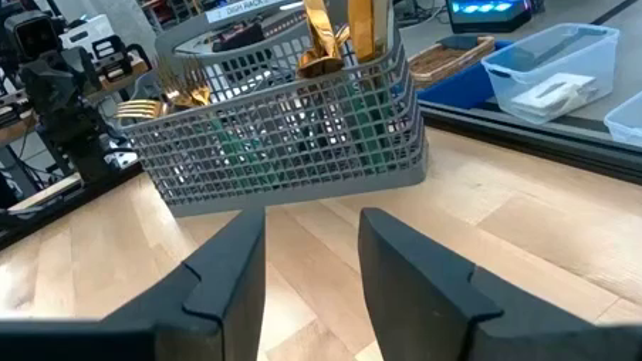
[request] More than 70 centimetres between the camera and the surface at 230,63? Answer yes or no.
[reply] no
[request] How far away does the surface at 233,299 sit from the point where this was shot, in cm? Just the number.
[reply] 6
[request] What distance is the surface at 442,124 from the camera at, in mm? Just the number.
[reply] 528
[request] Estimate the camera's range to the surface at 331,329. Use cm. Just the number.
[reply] 34
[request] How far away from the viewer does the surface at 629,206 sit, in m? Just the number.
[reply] 0.34
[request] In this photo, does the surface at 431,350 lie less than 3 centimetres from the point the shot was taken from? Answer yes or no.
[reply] no
